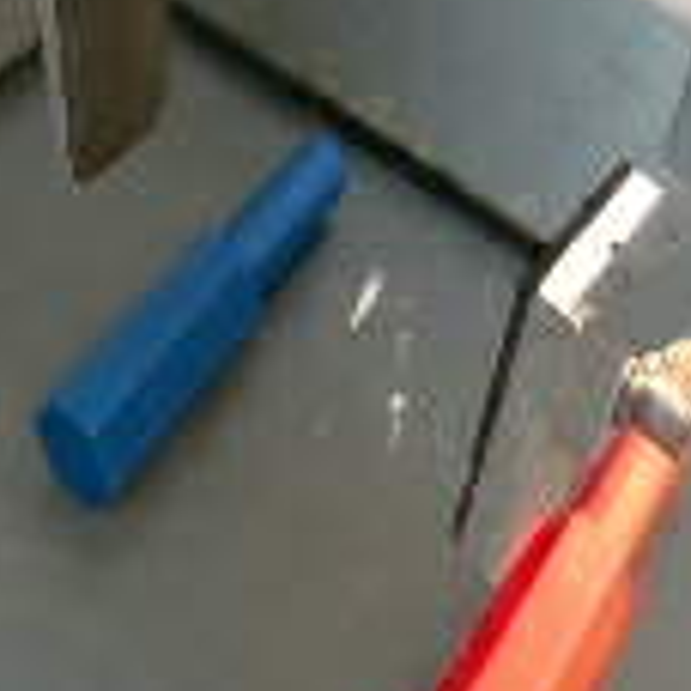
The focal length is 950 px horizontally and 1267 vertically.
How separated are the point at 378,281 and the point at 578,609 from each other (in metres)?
0.096

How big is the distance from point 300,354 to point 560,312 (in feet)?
0.440

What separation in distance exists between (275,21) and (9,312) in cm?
11.0

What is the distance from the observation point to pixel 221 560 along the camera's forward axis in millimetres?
201

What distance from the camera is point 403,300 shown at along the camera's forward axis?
0.255 meters

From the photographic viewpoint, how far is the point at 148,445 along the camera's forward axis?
20.2cm

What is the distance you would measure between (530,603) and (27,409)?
116 mm

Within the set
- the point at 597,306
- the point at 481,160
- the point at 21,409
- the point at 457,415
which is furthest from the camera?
the point at 481,160

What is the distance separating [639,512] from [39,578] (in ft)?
0.415

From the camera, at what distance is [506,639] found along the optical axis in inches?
7.00

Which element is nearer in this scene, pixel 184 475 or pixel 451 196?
pixel 184 475

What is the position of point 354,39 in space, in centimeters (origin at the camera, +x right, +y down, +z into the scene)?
(0.2, -6.5, 28.5)

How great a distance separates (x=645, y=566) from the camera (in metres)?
0.219

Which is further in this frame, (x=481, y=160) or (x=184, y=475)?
(x=481, y=160)

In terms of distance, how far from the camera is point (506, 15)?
0.895 ft

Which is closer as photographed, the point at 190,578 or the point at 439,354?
the point at 190,578

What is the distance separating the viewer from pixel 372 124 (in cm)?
28.0

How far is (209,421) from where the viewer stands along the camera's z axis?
0.727 feet

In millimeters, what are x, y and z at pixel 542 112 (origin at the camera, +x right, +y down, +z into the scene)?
(51, -46, 268)

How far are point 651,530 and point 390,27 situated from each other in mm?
131

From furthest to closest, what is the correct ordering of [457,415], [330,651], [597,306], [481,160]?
[481,160] > [457,415] > [330,651] > [597,306]

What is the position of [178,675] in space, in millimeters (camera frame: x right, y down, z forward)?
(-33, 49, 184)

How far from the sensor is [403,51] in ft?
0.920
